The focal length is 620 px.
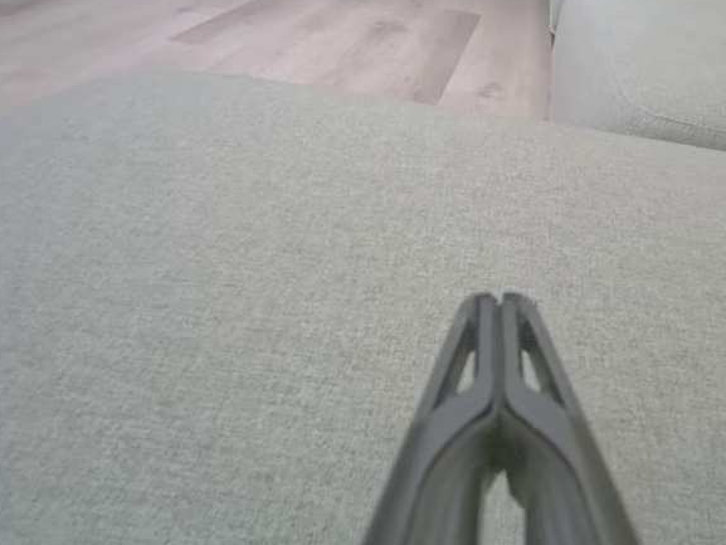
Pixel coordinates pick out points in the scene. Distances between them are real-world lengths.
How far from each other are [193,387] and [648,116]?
0.54 meters

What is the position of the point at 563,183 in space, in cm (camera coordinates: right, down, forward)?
(10.8, -4.9, 32.3)

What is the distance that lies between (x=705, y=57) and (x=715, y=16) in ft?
0.83

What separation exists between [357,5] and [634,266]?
2.08 metres

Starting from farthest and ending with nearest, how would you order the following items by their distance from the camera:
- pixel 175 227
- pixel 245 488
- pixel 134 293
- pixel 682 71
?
pixel 682 71, pixel 175 227, pixel 134 293, pixel 245 488

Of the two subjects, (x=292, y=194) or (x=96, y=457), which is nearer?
(x=96, y=457)

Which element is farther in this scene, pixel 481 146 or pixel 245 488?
pixel 481 146

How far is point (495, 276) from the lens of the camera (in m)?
0.25

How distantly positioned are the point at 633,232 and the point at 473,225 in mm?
78

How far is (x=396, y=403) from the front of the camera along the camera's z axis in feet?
0.66

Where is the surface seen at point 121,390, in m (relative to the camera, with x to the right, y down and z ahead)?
(-0.073, 0.037, 0.209)

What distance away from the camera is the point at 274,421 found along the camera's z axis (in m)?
0.20

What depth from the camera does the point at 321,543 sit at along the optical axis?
0.17m

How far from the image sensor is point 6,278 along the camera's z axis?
0.844ft

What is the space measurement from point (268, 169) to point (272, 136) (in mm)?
47

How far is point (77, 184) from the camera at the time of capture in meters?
0.32

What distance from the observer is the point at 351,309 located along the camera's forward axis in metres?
0.24

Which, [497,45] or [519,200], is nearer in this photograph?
[519,200]

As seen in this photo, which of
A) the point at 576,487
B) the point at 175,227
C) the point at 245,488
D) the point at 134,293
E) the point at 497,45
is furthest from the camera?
the point at 497,45

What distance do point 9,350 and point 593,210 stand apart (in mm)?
247

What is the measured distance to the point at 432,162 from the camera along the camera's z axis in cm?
34.0

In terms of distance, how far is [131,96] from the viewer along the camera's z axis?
0.43 meters

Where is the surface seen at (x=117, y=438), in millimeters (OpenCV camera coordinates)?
(-70, 48, 196)
